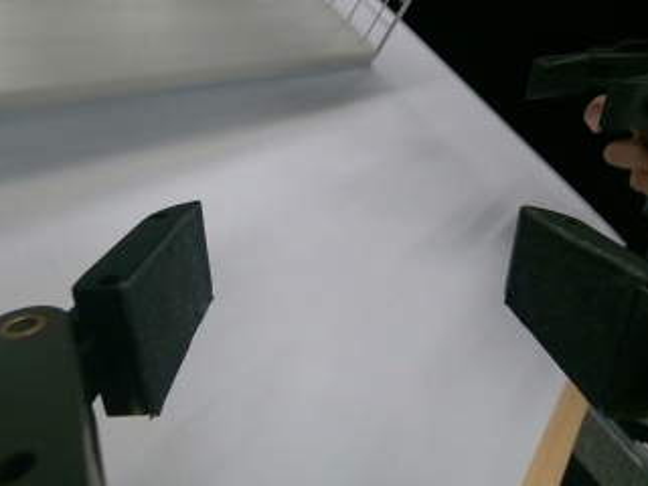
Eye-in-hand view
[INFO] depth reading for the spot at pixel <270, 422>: 0.187m
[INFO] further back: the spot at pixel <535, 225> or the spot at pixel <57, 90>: the spot at pixel <57, 90>
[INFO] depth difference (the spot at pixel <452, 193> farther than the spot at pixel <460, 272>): 0.056m
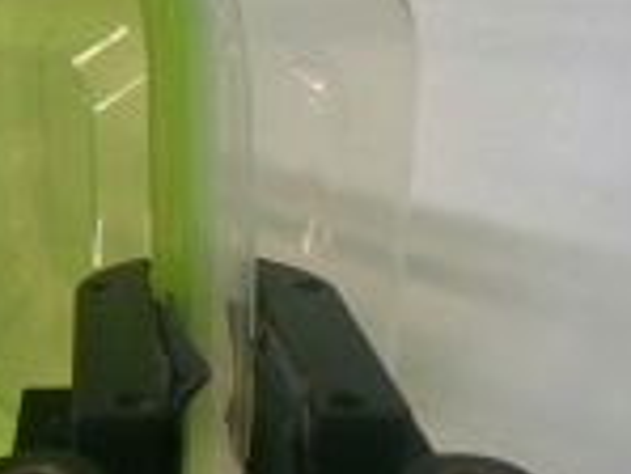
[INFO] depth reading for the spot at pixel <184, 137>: 0.091m
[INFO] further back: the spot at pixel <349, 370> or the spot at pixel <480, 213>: the spot at pixel <480, 213>
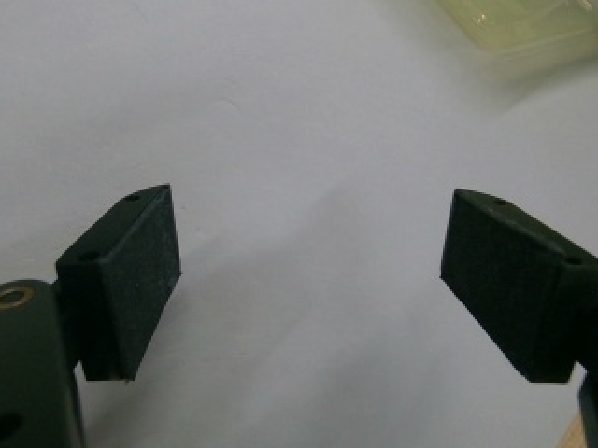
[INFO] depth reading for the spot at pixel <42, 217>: 0.113m
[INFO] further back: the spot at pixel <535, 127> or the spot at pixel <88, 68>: the spot at pixel <535, 127>
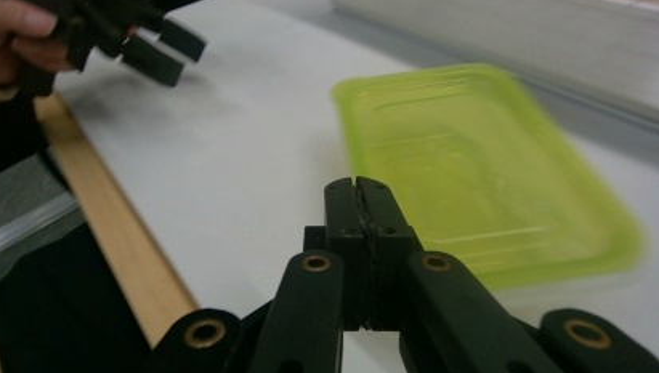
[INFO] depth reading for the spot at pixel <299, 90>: 0.316m
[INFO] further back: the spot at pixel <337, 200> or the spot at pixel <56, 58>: the spot at pixel <56, 58>
